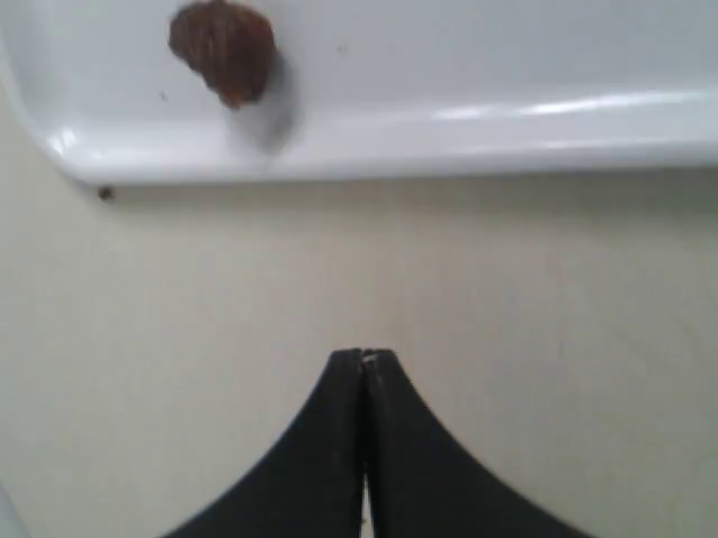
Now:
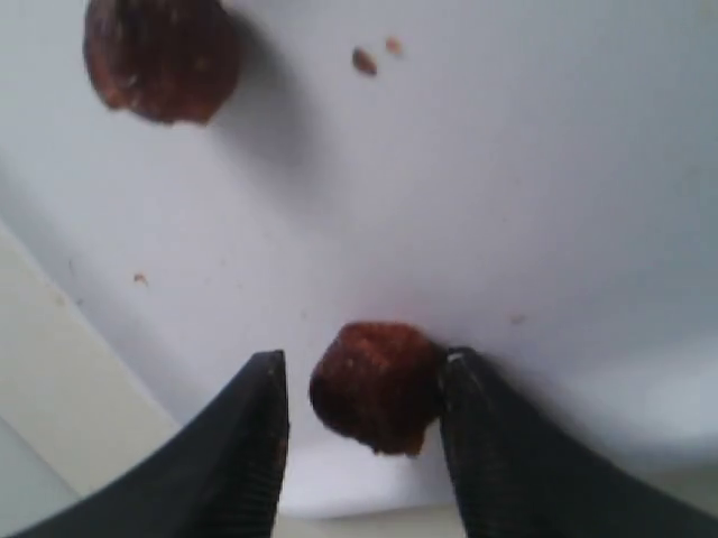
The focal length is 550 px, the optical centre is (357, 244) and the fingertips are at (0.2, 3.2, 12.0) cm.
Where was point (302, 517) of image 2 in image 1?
[61, 169]
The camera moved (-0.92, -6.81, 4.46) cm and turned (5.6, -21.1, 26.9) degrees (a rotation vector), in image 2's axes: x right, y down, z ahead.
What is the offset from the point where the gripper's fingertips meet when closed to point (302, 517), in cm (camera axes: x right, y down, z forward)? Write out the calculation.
Match in image 1: (61, 169)
Lens distortion: small
Without the rotation = (61, 169) rotated by (-5.6, 21.1, -26.9) degrees = (291, 309)
Shift in y = 309 - 517 = -208 px
Pixels from centre = 309 - 244 = 65 px
Depth = (focal length * move down - pixels from centre * move ahead) / shift = (550 * (-6.81) - 65 * 4.46) / (-208) = (-3745.5 - 289.9) / (-208) = -4035.4 / (-208) = 19.4 cm
Right of the camera = (x - centre x) * depth / focal length = (302 - 357) * 19.4 / 550 = -1.9 cm
Down from the camera = (y - centre y) * depth / focal length = (517 - 244) * 19.4 / 550 = 9.6 cm
From the fingertips = (right, down, depth) - fingertips = (-1.9, 9.6, 19.4) - (0.2, 3.2, 12.0) = (-2.1, 6.4, 7.4) cm
Between the fingers? no
